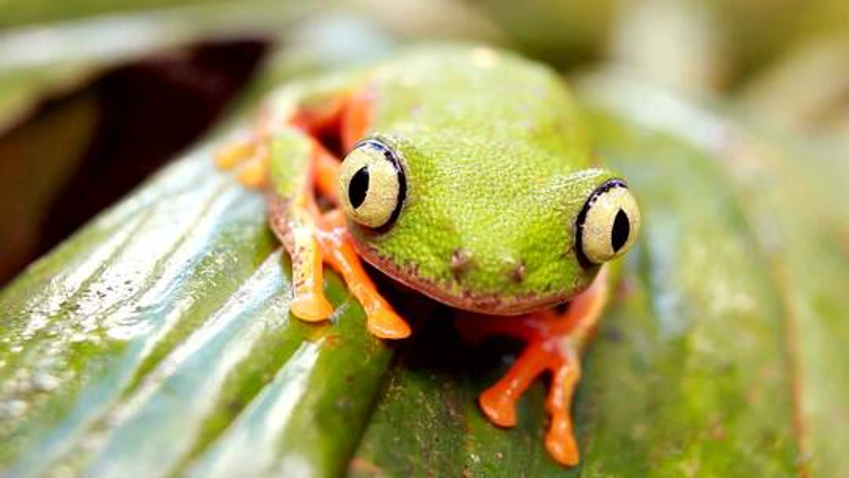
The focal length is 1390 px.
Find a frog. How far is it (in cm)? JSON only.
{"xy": [448, 205], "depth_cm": 8.5}
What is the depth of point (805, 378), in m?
0.098
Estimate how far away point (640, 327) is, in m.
0.099
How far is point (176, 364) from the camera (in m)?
0.077
